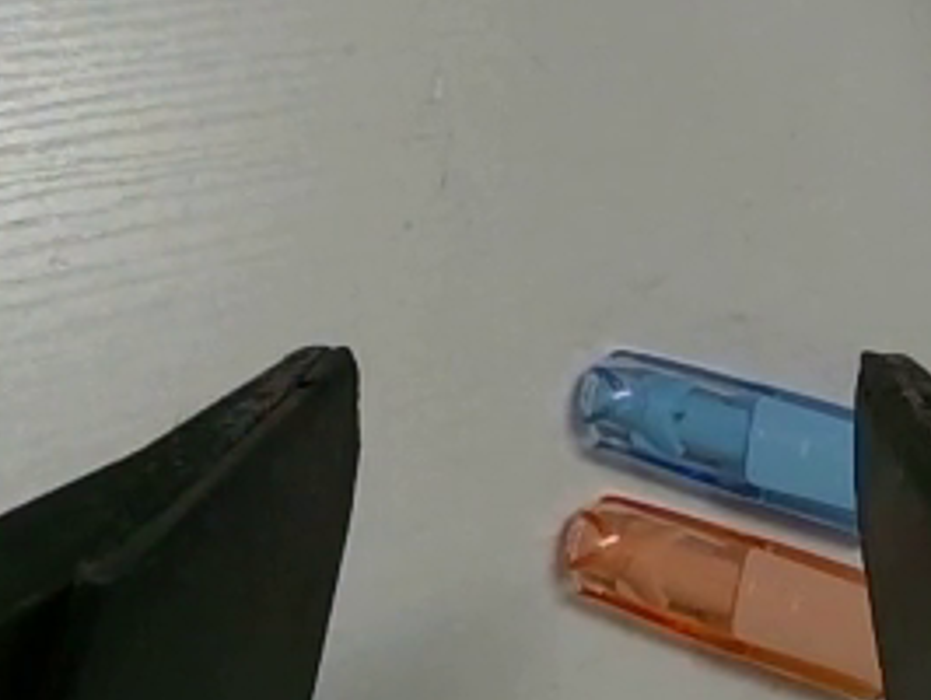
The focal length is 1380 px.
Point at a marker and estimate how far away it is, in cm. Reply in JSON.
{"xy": [771, 449], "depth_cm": 28.9}
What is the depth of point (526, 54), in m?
0.285
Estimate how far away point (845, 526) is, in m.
0.304
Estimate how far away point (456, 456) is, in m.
0.259
